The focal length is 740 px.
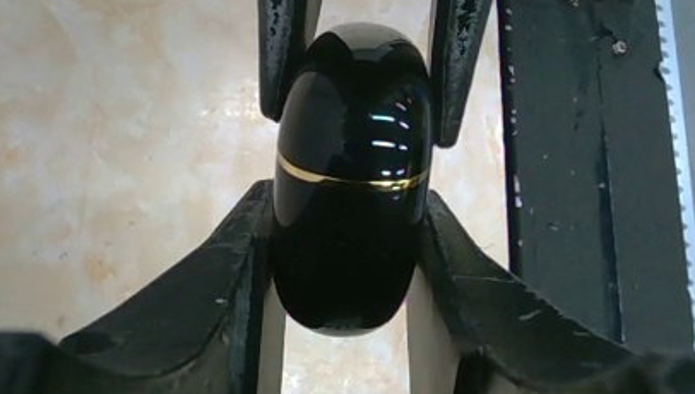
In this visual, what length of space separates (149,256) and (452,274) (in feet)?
0.822

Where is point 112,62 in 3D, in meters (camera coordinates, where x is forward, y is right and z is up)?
(0.333, -0.108, 0.062)

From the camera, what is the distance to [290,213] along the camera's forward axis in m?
0.105

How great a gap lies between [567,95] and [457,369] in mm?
381

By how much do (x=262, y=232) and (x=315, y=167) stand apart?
19 mm

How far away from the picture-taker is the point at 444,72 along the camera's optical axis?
116 mm

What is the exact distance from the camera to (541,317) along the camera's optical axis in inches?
3.41

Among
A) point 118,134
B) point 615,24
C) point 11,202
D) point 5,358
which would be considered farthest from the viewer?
point 615,24

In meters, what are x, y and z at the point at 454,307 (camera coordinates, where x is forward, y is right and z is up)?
(0.089, 0.013, -0.013)

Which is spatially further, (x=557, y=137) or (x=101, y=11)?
(x=557, y=137)

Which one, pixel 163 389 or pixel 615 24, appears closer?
pixel 163 389

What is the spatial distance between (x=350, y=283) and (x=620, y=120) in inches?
14.81

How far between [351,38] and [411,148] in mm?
20

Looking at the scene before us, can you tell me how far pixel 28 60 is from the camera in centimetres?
31.8

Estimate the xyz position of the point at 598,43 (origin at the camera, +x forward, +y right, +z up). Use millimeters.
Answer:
(442, 152, 93)

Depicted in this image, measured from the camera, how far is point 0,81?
0.313 meters

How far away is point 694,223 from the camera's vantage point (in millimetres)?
451

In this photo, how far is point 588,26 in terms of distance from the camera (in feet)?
1.451

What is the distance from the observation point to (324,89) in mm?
105

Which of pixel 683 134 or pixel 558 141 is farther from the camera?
pixel 683 134

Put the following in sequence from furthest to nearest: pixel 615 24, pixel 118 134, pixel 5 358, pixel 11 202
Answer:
1. pixel 615 24
2. pixel 118 134
3. pixel 11 202
4. pixel 5 358

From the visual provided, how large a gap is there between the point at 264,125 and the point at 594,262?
20.2 cm

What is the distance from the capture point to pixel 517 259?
40.3 cm
